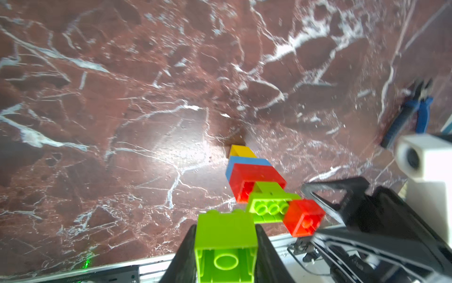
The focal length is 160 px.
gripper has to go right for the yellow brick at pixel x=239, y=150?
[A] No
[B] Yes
B
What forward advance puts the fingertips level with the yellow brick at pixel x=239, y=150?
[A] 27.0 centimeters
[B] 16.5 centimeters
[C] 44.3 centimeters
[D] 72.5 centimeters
B
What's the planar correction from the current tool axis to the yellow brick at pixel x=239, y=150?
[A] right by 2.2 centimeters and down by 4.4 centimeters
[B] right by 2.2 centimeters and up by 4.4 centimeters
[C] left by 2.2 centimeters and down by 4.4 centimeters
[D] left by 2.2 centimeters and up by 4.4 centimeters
A
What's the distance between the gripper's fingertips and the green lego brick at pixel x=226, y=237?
1.7 centimeters
